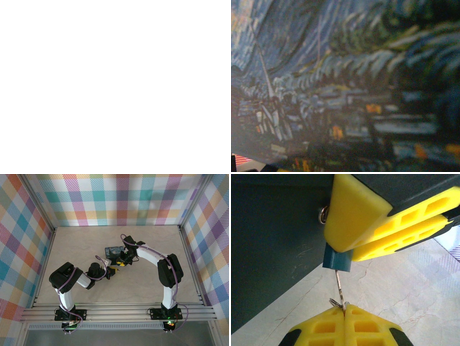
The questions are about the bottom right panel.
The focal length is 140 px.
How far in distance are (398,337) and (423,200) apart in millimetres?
55

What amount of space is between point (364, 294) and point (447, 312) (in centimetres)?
18.7

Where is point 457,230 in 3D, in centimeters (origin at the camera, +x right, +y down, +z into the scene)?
(44.1, -11.4, 53.7)

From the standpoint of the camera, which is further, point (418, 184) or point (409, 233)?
point (409, 233)

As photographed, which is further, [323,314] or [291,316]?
[291,316]

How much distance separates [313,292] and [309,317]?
0.026 m

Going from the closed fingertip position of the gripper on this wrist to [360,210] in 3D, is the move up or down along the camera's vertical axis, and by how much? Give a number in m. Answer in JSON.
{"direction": "up", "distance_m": 0.056}

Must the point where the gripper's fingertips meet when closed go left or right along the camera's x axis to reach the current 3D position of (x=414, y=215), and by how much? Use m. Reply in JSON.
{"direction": "right", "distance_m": 0.030}

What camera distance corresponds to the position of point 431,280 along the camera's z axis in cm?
30.0

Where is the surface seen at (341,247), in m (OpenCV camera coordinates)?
(-0.001, -0.007, 0.075)

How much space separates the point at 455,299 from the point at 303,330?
0.362 m

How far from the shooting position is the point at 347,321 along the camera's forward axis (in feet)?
0.228

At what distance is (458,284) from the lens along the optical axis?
369 mm

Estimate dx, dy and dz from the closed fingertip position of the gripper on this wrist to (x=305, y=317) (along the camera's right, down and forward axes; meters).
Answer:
(-0.036, 0.017, 0.034)

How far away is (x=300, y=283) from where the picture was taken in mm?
146

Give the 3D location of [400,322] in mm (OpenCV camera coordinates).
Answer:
(75, 81, 183)

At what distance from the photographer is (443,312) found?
24.8cm

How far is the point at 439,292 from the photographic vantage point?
0.939 ft

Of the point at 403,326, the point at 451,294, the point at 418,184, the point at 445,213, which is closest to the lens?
the point at 418,184

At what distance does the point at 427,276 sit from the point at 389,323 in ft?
0.939

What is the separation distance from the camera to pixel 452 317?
9.98 inches

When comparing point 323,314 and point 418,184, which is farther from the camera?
point 323,314

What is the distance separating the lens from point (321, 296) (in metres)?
0.149

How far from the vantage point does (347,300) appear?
163 mm

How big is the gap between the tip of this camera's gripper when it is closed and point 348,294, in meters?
0.076

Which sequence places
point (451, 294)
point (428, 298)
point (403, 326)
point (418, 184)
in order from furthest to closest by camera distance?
1. point (451, 294)
2. point (428, 298)
3. point (403, 326)
4. point (418, 184)

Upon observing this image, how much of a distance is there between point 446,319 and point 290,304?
0.258 m
